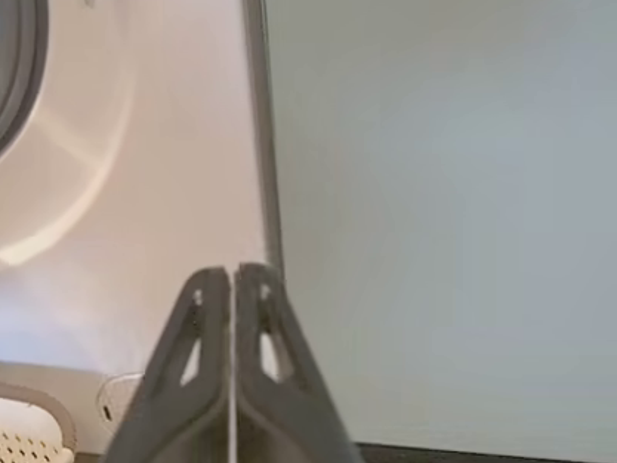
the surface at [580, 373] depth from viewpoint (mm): 526
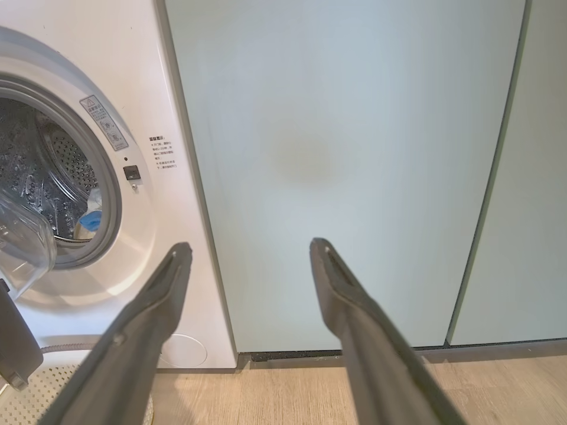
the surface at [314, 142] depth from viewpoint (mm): 387
